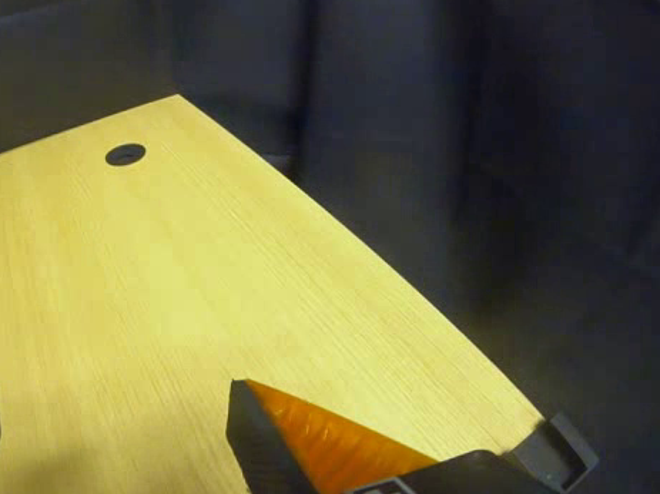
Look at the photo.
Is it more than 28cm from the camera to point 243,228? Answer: yes
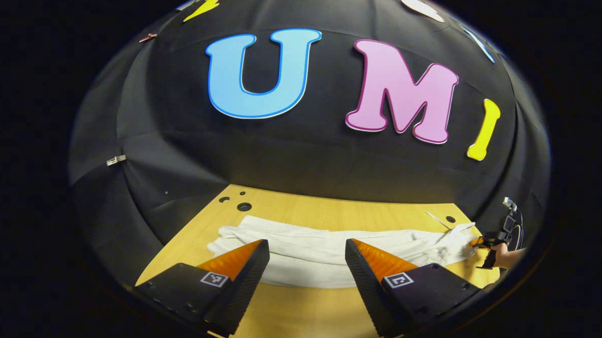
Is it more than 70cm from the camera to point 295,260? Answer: no
